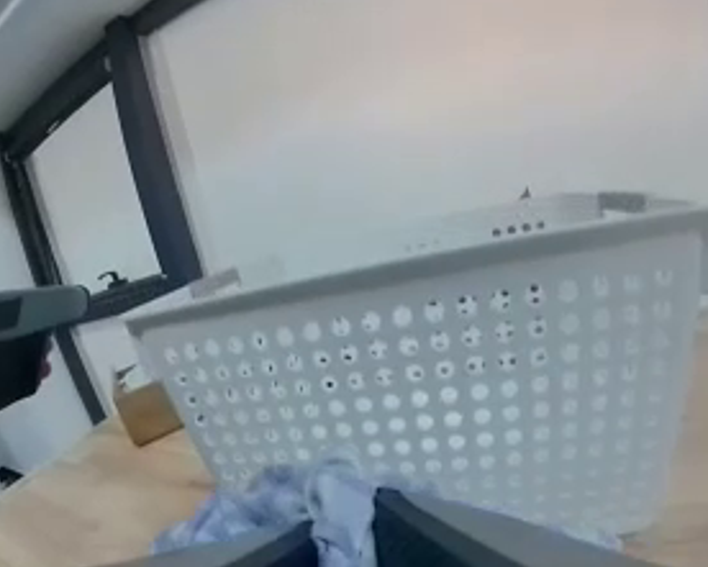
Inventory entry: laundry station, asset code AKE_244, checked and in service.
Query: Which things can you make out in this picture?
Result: I can see a white plastic basket, a bluish cloth held in a gripper, a wooden surface, a small brown box and part of another dark device at the left.
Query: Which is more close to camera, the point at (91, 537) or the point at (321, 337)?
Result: The point at (321, 337)
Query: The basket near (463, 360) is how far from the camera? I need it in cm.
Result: 18cm
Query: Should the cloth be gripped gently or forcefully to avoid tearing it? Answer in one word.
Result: Gently
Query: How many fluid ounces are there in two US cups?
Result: 16 fluid ounces
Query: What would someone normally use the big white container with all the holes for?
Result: It is normally used for holding or carrying laundry and other household items.
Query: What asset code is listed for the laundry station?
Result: The asset code listed for the laundry station is AKE_244.
